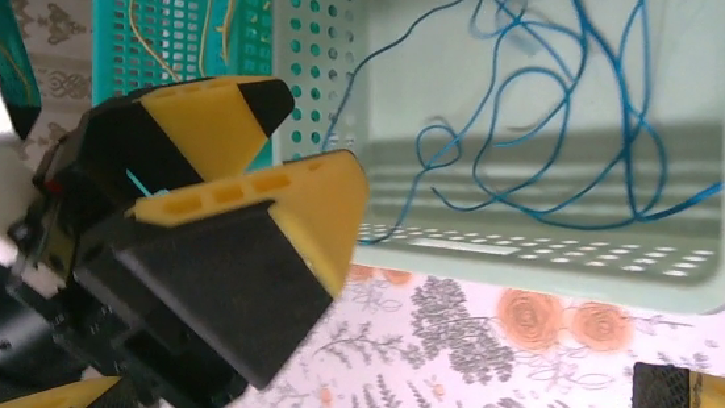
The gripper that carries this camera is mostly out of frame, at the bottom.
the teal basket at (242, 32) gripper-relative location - left 9 centimetres, then up 3 centimetres, then forward 26 centimetres
